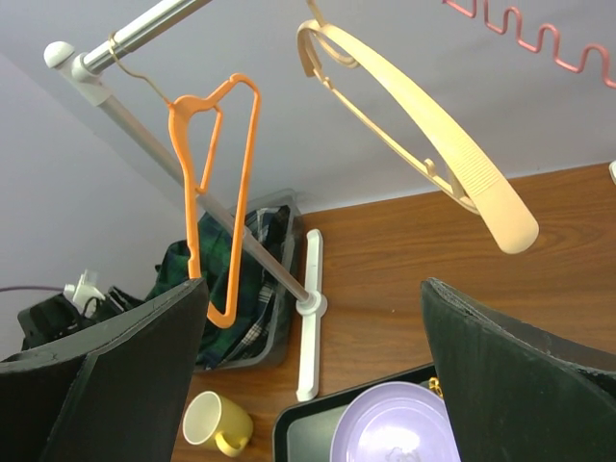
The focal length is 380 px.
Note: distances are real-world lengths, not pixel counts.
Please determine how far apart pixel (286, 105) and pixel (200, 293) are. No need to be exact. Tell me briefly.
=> approx 25 inches
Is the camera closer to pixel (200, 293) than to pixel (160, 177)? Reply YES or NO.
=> YES
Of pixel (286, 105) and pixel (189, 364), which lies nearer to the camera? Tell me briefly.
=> Pixel (189, 364), by the look of it.
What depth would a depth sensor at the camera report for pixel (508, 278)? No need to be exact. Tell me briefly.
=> Maybe 24 inches.
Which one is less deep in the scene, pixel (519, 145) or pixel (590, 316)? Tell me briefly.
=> I'd say pixel (590, 316).
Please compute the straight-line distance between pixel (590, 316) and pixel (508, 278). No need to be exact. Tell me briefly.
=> They're about 5 inches apart.
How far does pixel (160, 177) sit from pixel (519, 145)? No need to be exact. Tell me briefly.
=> 34 inches or so.
